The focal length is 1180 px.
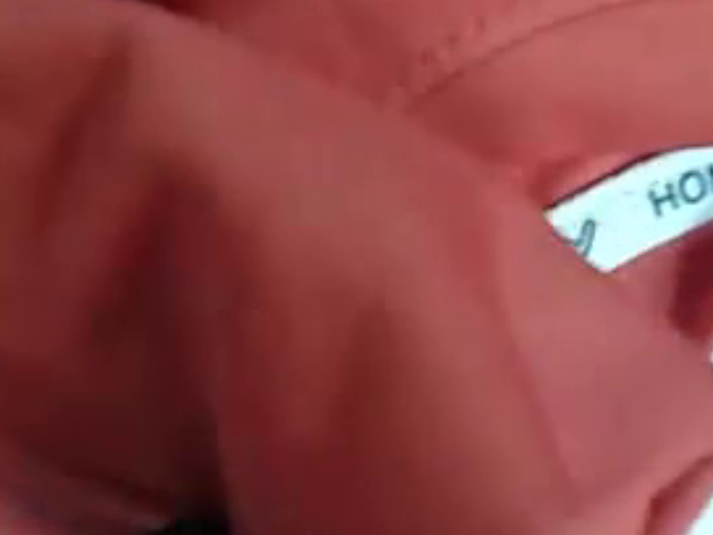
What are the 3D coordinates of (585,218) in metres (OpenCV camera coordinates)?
(0.025, -0.005, 0.133)

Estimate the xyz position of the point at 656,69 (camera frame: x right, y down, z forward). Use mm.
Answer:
(31, -21, 130)

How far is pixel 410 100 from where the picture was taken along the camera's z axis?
12.9cm

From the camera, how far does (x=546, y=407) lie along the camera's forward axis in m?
0.128

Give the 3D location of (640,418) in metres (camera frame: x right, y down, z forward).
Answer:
(0.031, 0.016, 0.130)

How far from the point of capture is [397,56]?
128mm

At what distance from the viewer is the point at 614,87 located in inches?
5.13

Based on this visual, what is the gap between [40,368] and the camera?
135mm

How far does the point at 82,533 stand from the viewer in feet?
0.458

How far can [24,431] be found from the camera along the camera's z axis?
138 mm

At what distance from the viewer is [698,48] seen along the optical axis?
0.130 meters

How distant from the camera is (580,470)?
0.128 metres
